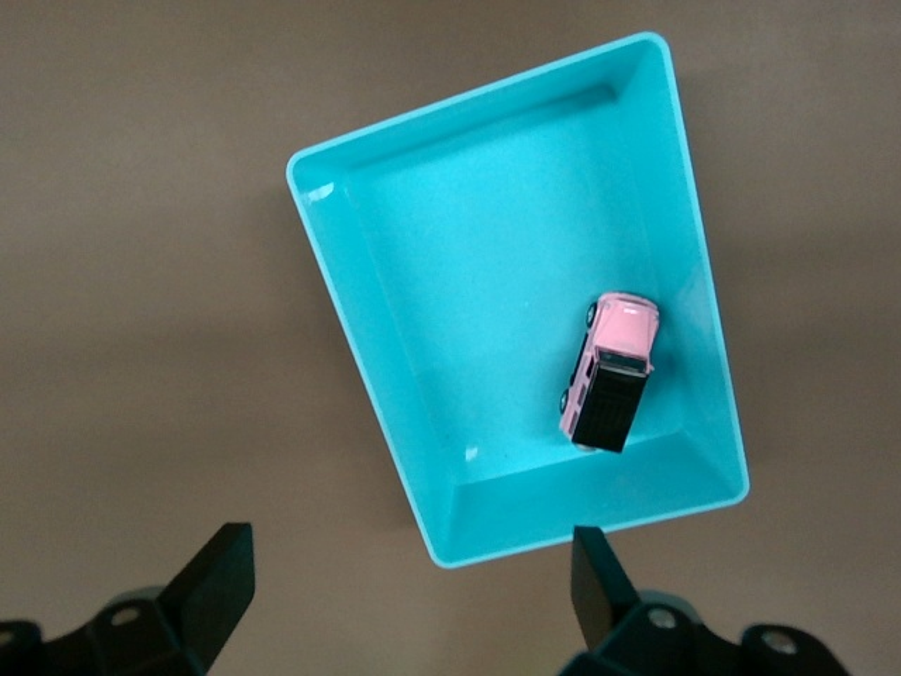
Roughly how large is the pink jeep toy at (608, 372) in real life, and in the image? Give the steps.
True span ≈ 12.5 cm
Edges: (586, 446), (633, 296)
Span in the image = sqrt((633 - 586)^2 + (446 - 296)^2) = 157 px
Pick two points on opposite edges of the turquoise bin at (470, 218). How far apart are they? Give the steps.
True span ≈ 23.9 cm
Edges: (362, 376), (709, 260)
Span in the image = sqrt((709 - 362)^2 + (376 - 260)^2) = 366 px
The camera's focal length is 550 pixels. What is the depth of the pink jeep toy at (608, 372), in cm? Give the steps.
Depth = focal length * true span / span in the image = 550 * 12.5 / 157 = 43.8 cm
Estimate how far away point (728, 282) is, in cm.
44.6
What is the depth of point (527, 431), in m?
0.493
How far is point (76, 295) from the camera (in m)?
0.482
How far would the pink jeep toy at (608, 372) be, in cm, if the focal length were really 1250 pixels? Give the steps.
Depth = focal length * true span / span in the image = 1250 * 12.5 / 157 = 99.5 cm
